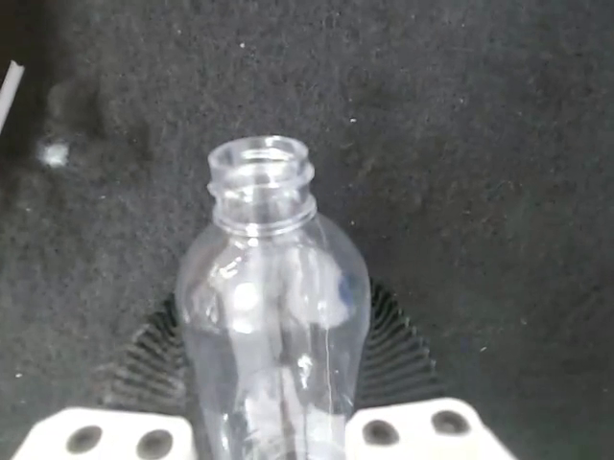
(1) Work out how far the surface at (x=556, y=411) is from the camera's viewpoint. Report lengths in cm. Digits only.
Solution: 15.0
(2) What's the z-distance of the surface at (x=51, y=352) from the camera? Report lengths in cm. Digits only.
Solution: 14.1
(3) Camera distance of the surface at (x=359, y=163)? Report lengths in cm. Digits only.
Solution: 13.1
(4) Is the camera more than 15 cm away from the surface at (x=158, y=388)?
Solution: no
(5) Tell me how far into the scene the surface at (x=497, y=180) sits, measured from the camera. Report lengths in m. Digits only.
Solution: 0.133
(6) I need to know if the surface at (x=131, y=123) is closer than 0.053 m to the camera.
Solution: no
